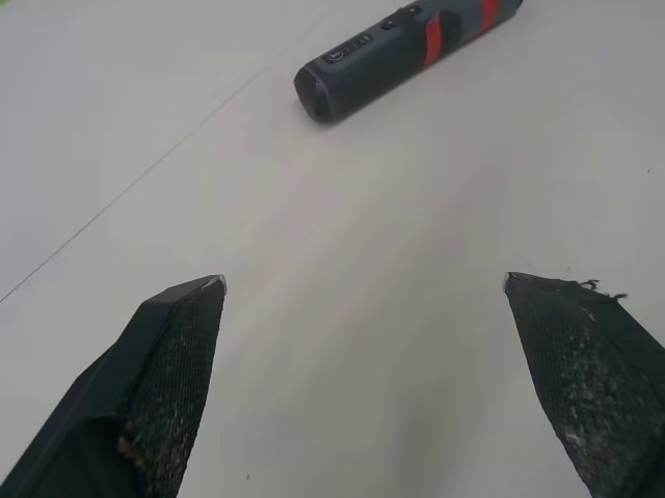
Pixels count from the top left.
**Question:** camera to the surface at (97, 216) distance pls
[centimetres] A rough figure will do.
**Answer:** Depth: 24 cm.

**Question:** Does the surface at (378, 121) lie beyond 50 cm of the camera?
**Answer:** no

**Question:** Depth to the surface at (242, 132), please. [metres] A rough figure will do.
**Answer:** Depth: 0.25 m.

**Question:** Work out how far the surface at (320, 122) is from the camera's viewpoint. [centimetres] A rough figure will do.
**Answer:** The depth is 25 cm.

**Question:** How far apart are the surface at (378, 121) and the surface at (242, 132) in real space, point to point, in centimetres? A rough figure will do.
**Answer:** Estimated: 8 cm.

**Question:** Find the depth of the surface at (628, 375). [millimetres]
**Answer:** I'd estimate 61 mm.

